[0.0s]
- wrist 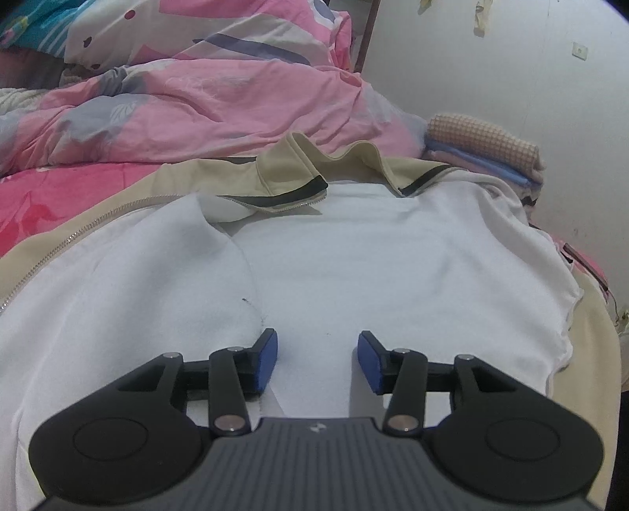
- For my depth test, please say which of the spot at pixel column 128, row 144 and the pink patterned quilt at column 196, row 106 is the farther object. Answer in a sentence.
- The farther one is the pink patterned quilt at column 196, row 106.
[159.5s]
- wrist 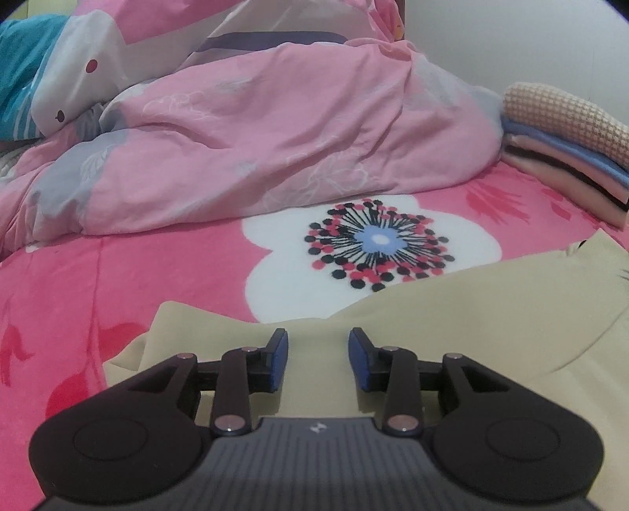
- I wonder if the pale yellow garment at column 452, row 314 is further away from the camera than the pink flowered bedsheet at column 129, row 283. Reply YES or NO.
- NO
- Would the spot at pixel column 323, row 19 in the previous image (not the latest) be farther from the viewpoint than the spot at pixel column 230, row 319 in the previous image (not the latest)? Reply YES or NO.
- YES
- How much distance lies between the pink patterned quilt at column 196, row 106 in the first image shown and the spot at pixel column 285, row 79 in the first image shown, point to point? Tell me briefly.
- Just about 7.0 inches.
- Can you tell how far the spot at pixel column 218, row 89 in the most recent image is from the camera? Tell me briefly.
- 12.6 inches.
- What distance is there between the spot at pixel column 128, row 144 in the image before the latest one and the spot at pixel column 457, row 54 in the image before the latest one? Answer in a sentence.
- It comes to 67.5 inches.
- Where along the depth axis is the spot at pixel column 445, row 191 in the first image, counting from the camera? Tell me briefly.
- Estimated at 17.5 inches.
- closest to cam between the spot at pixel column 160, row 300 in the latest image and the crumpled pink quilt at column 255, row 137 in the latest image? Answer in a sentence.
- The spot at pixel column 160, row 300 in the latest image sits closer.
